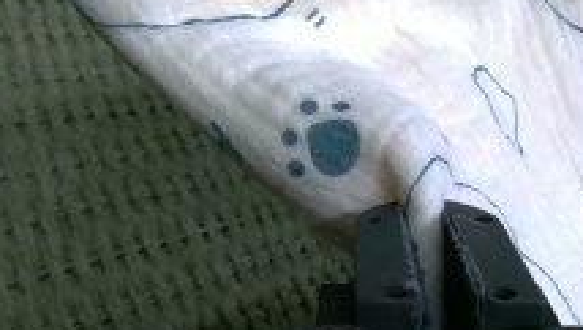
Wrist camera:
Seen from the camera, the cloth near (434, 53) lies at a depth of 6 inches.
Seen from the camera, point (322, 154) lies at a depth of 4 inches.
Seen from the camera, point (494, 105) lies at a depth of 6 inches.
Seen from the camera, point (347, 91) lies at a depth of 5 inches.
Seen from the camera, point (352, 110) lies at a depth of 5 inches.
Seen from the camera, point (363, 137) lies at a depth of 4 inches.
